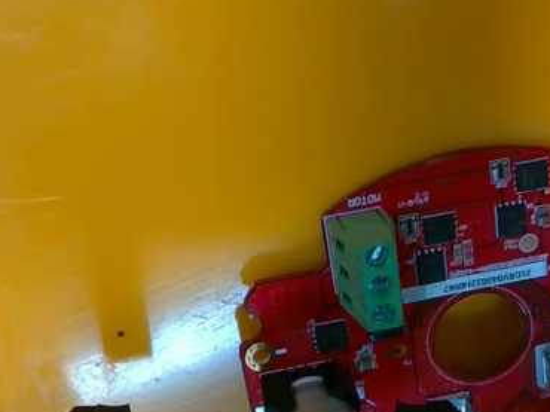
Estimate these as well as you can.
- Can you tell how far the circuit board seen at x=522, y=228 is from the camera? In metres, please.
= 0.110
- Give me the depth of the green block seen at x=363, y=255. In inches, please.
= 3.7
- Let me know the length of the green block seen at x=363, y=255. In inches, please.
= 0.8
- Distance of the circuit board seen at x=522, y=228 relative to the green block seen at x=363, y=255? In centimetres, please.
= 3.6
